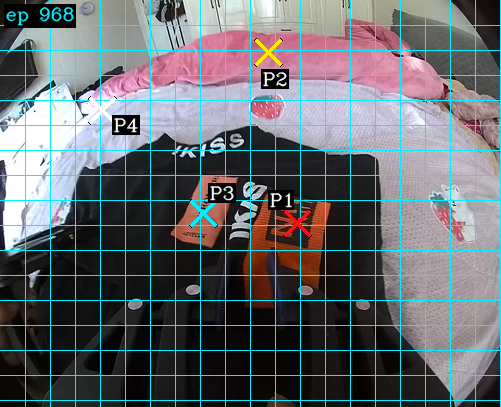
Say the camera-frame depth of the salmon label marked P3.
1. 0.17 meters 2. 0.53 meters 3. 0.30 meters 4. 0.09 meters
1.

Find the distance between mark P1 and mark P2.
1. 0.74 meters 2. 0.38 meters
2.

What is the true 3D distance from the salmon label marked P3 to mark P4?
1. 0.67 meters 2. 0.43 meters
1.

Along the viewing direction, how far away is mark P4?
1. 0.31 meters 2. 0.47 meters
2.

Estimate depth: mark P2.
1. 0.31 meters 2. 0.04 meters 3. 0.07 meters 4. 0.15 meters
1.

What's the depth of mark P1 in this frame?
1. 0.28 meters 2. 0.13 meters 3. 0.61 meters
2.

